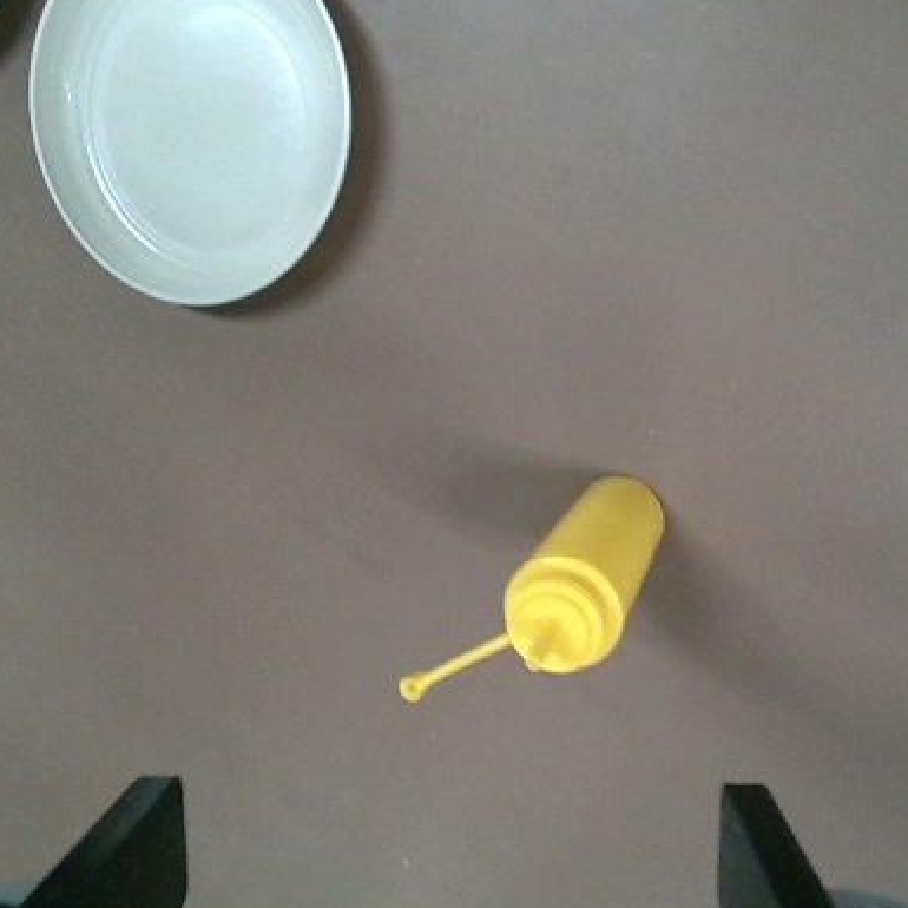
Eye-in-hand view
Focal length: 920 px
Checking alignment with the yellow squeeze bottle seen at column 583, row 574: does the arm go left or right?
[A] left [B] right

B

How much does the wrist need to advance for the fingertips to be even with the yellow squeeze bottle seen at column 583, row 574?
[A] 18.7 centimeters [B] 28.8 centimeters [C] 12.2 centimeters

A

